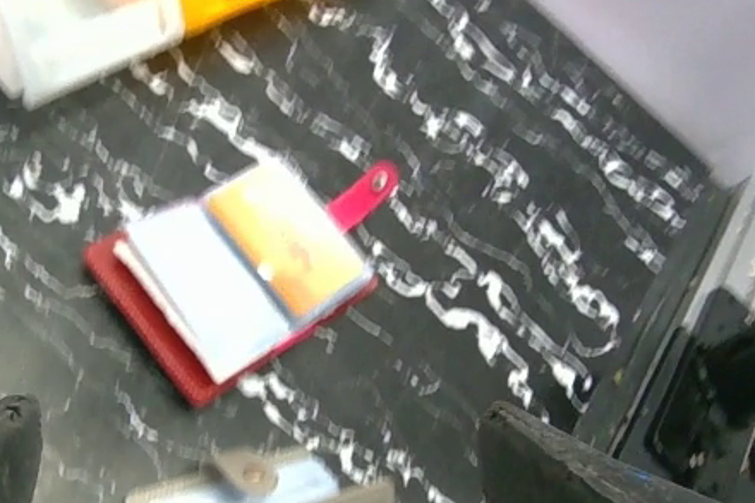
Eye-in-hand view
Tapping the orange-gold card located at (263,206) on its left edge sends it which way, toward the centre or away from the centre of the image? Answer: Toward the centre
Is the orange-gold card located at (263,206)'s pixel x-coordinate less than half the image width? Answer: Yes
